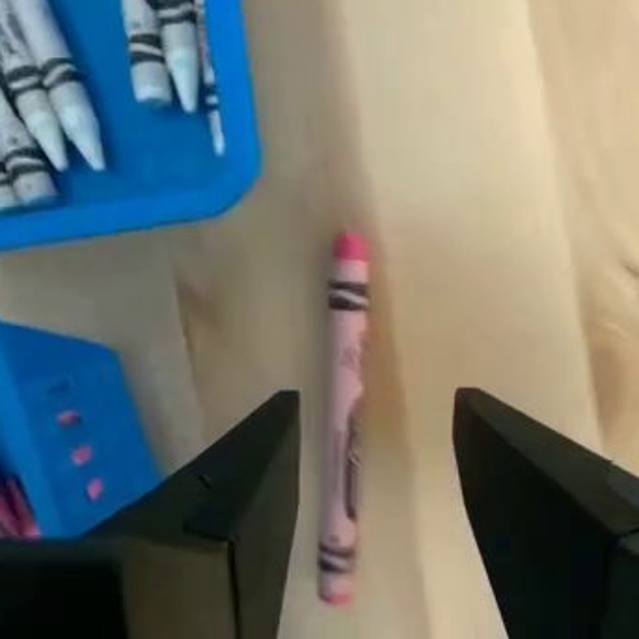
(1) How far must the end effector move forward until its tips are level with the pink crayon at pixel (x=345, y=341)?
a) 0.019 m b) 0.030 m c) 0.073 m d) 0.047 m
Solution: b) 0.030 m
